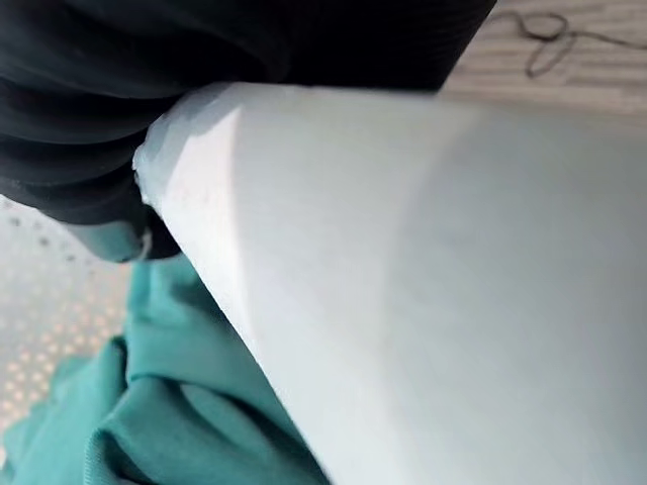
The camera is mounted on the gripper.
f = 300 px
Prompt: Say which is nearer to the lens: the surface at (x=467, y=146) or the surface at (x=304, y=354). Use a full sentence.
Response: Of the two, the surface at (x=467, y=146) and the surface at (x=304, y=354), the one nearest the camera is the surface at (x=467, y=146).

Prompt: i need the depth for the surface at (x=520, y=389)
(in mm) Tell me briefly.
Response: The surface at (x=520, y=389) is at a depth of 30 mm.

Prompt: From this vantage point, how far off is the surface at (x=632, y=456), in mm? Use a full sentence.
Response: In camera coordinates, the surface at (x=632, y=456) has a depth of 36 mm.

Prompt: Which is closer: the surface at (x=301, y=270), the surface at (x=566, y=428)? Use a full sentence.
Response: Of the surface at (x=301, y=270) and the surface at (x=566, y=428), the one in front from the camera's view is the surface at (x=566, y=428).

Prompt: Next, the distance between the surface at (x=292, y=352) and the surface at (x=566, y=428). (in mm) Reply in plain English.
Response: Straight-line distance, the surface at (x=292, y=352) to the surface at (x=566, y=428): 49 mm.

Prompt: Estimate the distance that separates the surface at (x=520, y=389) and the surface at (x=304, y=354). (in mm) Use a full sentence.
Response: The surface at (x=520, y=389) and the surface at (x=304, y=354) sit about 43 mm from each other.

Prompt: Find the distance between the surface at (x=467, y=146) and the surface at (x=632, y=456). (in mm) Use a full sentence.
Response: The distance separating the surface at (x=467, y=146) and the surface at (x=632, y=456) is roughly 43 mm.

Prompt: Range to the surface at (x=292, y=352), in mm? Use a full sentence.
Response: From the viewpoint of this photo, the surface at (x=292, y=352) is 68 mm away.

